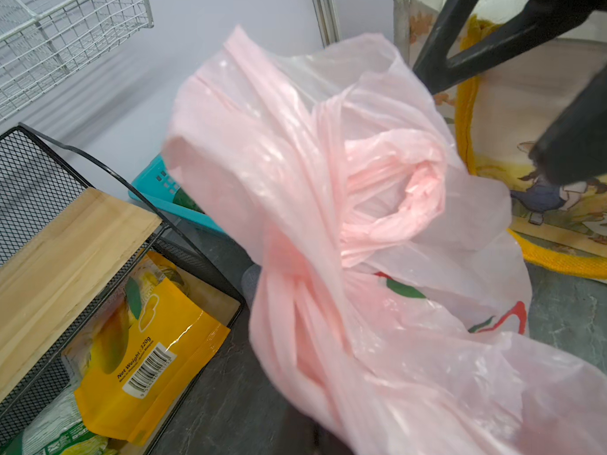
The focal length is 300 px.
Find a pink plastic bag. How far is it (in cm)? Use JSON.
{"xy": [308, 148], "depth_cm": 7.3}
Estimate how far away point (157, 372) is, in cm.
28.2
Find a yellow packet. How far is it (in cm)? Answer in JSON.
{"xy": [128, 390], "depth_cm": 27.4}
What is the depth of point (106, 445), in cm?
29.2
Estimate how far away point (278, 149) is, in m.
0.069
